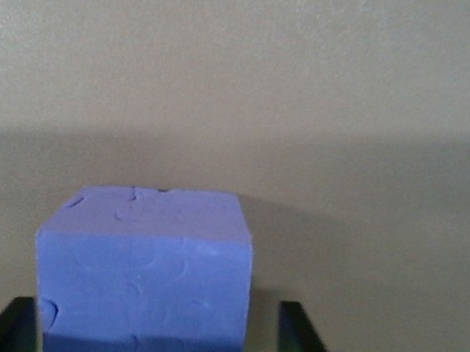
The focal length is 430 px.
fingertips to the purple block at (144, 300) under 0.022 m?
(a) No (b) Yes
a
